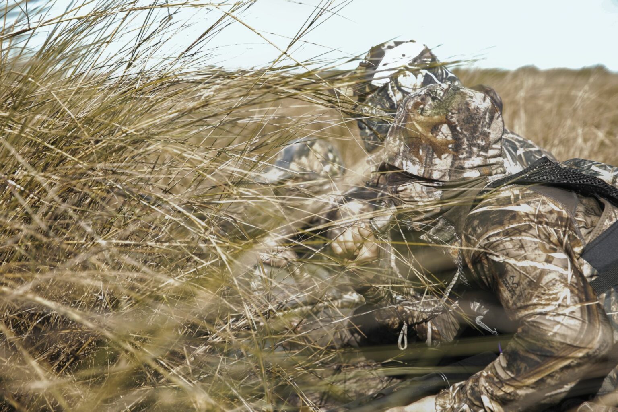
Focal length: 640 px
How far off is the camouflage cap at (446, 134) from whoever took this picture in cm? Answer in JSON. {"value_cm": 117.4}
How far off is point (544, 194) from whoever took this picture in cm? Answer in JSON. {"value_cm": 109.3}
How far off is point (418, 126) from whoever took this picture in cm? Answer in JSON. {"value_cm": 118.4}
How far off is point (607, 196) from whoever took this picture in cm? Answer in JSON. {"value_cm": 110.4}
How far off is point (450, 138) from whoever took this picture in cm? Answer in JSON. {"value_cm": 117.3}
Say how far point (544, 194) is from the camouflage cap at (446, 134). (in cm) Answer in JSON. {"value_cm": 20.4}
